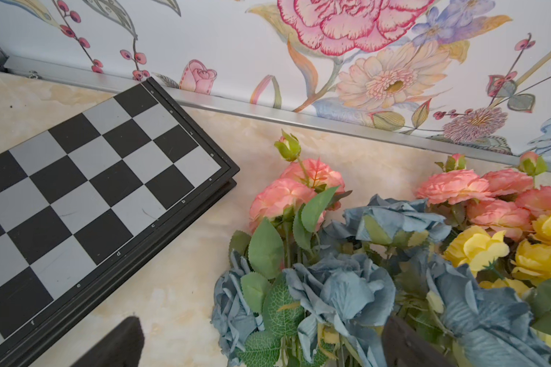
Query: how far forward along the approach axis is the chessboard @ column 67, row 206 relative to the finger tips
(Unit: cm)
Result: About 13.3 cm.
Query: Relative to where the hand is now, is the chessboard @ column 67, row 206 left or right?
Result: left
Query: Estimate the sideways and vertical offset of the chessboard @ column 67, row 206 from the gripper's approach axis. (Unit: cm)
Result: Left: 17.8 cm; down: 2.4 cm.
